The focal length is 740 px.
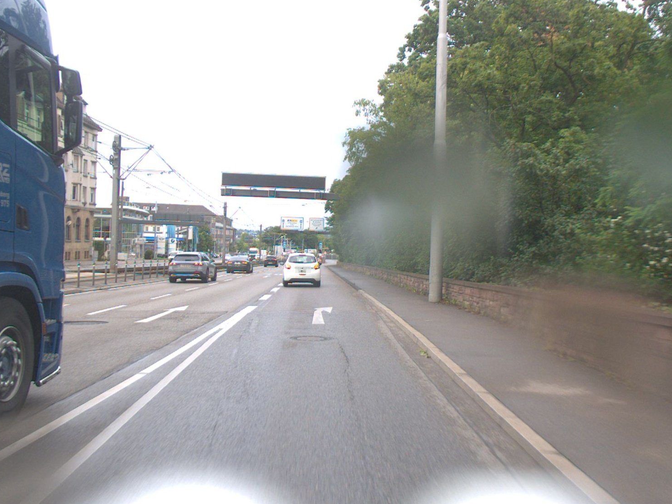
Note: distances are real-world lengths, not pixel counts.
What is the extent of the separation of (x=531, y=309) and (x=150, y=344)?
6.58 meters

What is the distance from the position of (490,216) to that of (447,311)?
3.88 meters

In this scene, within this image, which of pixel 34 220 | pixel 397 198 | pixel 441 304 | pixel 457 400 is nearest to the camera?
pixel 34 220

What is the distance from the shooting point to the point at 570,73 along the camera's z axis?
956 inches

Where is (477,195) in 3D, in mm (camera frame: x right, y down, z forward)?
(3664, -1398, 18952)

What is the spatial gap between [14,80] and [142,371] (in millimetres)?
3811

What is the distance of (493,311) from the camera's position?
52.0 ft

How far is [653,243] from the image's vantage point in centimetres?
1182

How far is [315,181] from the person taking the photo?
5374cm

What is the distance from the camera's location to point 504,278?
57.8 ft

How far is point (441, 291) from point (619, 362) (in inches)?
486

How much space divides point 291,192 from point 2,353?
48376 millimetres

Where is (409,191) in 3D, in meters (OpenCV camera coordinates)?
(2.69, -2.11, 26.91)

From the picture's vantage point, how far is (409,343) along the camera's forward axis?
38.4 feet

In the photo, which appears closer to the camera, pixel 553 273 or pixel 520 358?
pixel 520 358

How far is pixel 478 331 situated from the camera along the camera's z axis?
12694 millimetres

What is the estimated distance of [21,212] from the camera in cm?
629

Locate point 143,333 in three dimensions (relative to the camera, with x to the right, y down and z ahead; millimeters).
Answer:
(-3205, 1299, 12335)

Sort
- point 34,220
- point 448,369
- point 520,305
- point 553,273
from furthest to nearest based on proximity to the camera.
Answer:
point 553,273 > point 520,305 > point 448,369 > point 34,220

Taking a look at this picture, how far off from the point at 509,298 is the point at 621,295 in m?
3.62

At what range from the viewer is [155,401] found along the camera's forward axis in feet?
23.4

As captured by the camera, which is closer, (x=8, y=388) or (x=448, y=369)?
(x=8, y=388)

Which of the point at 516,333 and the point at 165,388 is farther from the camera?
the point at 516,333
